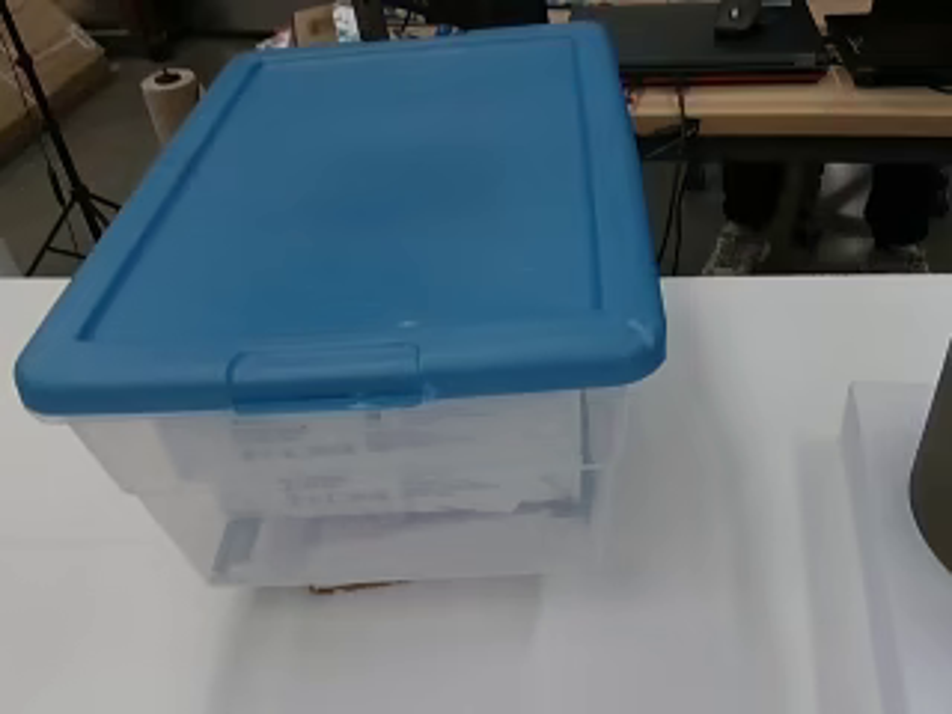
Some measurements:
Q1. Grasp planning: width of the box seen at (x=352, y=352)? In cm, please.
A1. 29 cm

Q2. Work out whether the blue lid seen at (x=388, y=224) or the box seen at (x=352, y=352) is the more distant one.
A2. the blue lid

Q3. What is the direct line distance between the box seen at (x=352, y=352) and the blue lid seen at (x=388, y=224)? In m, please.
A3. 0.15 m

